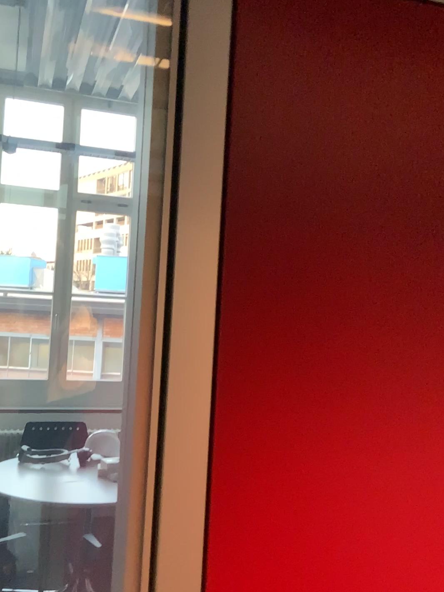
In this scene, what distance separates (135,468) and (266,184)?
337 mm

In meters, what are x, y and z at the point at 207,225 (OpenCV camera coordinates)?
(-0.02, -0.08, 0.70)

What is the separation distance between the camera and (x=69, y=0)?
3.75 meters

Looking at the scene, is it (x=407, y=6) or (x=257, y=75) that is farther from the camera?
(x=407, y=6)

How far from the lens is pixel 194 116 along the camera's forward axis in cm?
70

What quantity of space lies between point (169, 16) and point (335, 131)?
222mm

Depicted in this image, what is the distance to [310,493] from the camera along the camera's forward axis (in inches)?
29.3

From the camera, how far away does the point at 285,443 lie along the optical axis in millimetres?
735

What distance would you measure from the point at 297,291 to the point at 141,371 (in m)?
0.19

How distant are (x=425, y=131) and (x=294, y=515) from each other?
0.47 meters

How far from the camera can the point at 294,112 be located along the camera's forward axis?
740 millimetres

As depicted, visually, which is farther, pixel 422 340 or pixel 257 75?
pixel 422 340

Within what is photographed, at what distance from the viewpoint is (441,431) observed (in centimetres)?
80

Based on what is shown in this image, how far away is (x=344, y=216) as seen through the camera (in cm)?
76

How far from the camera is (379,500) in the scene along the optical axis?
77 cm

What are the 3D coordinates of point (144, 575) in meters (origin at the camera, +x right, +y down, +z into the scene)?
(-0.08, 0.29, 0.69)

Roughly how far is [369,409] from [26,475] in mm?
3333

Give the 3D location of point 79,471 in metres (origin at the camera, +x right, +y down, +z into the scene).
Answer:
(-0.84, 1.04, 3.90)

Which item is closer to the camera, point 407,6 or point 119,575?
point 119,575

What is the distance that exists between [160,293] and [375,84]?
35 centimetres

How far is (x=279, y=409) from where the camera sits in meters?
0.73
